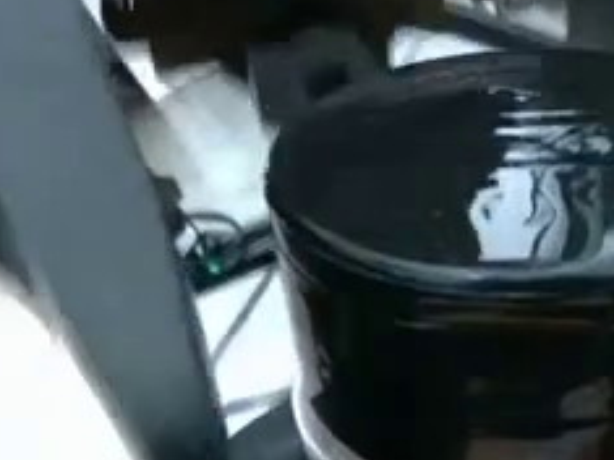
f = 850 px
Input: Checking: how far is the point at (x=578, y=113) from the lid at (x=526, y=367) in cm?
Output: Just about 2.8 centimetres.
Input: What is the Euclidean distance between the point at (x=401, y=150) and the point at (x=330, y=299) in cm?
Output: About 1.7 centimetres.
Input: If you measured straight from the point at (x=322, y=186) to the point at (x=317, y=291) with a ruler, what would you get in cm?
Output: They're about 0.9 centimetres apart.
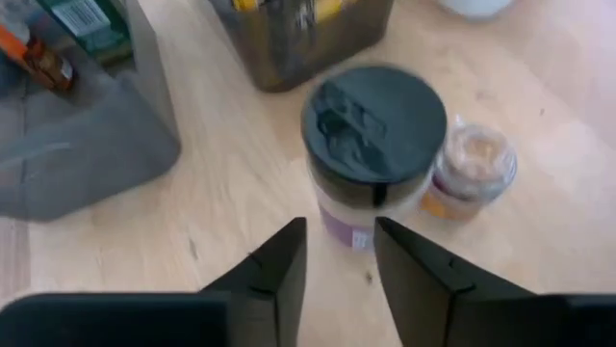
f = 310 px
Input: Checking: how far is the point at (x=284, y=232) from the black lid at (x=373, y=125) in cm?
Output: Just about 4.2 centimetres.
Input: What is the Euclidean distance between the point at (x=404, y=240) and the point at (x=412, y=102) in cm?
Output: About 4.3 centimetres.
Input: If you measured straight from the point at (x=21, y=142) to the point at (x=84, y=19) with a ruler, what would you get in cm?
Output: They're about 13.8 centimetres apart.
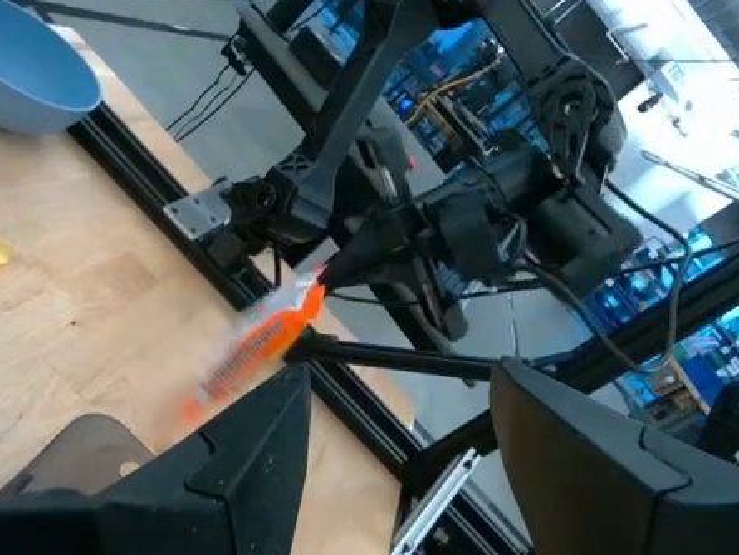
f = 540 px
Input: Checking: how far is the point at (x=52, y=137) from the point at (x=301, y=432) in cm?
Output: Just about 60.5 centimetres.
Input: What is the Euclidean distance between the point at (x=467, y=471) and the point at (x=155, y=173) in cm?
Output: About 51.8 centimetres.
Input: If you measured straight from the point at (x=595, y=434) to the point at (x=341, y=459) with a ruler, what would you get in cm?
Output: They're about 57.7 centimetres apart.
